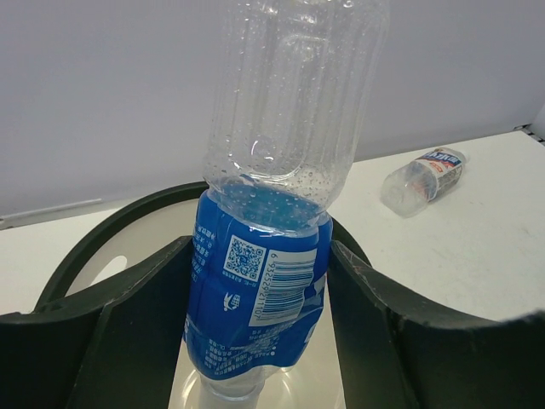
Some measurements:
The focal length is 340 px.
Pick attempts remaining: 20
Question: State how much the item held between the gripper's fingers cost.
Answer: I can't tell its price from the photo.

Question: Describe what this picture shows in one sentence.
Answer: A gripper holds an upside-down clear plastic bottle with a blue label over a round, dark-rimmed object on a white surface, with another plastic bottle lying behind it on the right.

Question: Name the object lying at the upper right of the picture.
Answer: A clear plastic bottle

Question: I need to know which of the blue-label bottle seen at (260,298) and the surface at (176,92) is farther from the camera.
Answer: The surface at (176,92)

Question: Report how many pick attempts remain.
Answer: 20 pick attempts

